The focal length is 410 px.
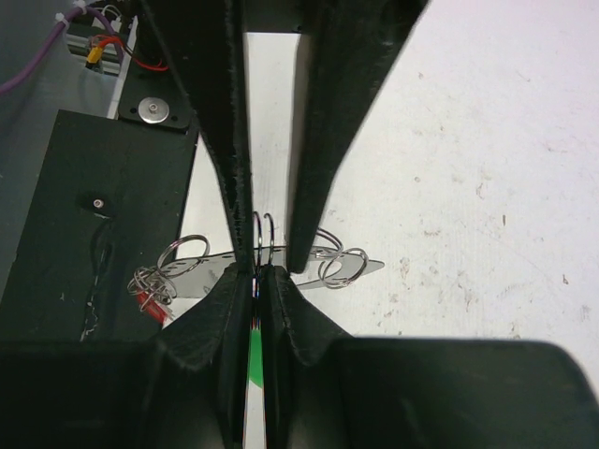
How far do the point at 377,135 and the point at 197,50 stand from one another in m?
0.399

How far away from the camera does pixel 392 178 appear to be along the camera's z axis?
0.448 metres

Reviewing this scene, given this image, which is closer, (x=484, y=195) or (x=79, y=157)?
(x=79, y=157)

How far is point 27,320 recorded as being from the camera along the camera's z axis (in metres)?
0.313

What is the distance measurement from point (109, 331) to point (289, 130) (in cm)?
26.0

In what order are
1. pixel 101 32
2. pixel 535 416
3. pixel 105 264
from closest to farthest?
pixel 535 416 < pixel 105 264 < pixel 101 32

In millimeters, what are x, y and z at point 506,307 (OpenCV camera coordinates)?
(216, 87, 443)

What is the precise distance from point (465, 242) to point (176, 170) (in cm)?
31.1

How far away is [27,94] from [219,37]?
1.269ft

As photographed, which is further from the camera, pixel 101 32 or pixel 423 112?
pixel 423 112

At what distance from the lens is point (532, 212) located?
1.594 feet

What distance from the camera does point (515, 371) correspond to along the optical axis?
3.4cm

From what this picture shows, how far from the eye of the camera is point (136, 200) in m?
0.362

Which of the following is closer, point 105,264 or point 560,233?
point 105,264

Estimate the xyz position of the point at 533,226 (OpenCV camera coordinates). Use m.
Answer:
(0.263, 0.003, 0.481)

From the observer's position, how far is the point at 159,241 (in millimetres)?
359

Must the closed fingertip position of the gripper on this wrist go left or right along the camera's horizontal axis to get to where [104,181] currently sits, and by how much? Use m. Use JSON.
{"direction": "left", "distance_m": 0.163}

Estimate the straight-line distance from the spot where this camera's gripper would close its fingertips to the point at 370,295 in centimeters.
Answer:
27.4

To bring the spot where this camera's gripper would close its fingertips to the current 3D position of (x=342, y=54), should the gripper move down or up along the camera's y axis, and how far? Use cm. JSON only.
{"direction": "up", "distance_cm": 5.2}

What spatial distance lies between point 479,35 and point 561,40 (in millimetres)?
128

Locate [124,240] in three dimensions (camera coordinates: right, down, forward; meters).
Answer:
(-0.156, 0.015, 0.350)

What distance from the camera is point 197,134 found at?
39.6 centimetres

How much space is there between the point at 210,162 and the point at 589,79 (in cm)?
52.3

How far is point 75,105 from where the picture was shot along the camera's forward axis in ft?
1.223

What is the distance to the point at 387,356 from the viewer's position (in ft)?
0.110

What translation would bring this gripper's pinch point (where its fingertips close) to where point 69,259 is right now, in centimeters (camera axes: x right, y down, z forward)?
(-18.2, 1.2, 18.5)

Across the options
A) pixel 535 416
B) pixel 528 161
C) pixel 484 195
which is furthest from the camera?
pixel 528 161
